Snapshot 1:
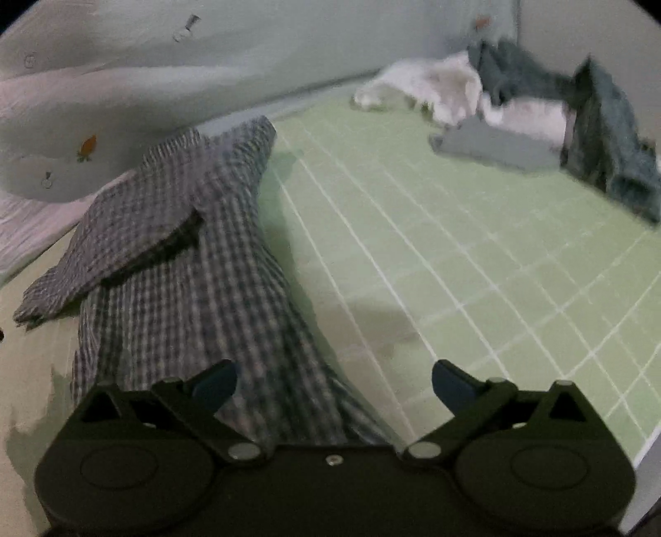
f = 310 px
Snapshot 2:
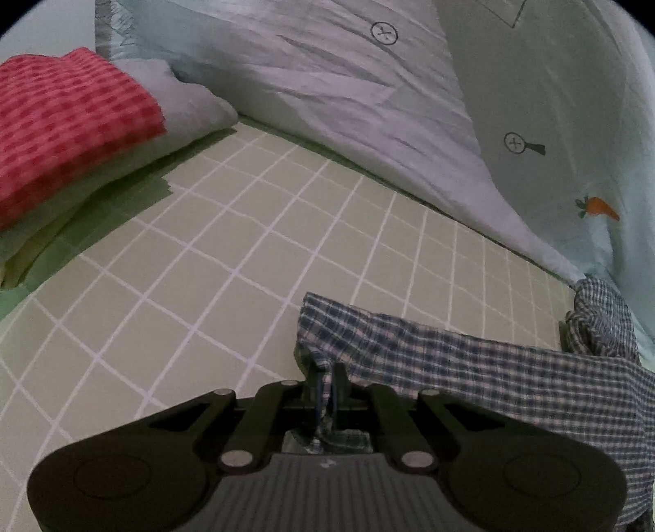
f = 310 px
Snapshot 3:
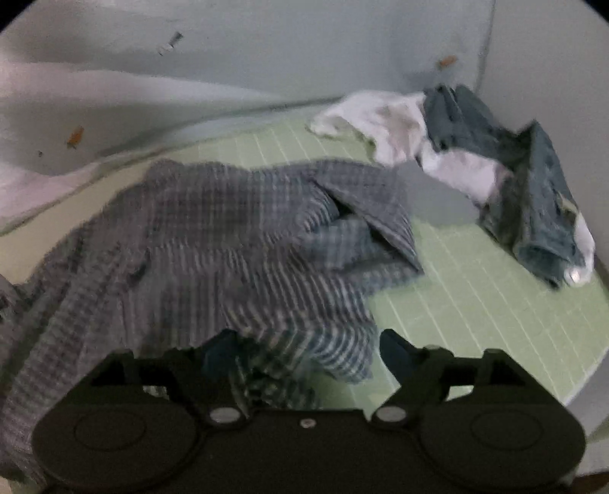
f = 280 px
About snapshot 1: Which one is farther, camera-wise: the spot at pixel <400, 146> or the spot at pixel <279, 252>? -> spot at pixel <400, 146>
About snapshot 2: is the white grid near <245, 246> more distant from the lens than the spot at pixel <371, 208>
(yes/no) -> No
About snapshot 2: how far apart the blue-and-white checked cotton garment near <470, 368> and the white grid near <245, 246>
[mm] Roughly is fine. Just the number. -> 212
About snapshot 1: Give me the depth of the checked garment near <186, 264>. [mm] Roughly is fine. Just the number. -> 243
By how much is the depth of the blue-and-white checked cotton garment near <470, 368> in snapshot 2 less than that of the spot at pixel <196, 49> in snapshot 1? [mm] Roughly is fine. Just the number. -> 102
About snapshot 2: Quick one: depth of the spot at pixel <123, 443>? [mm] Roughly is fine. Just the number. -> 55
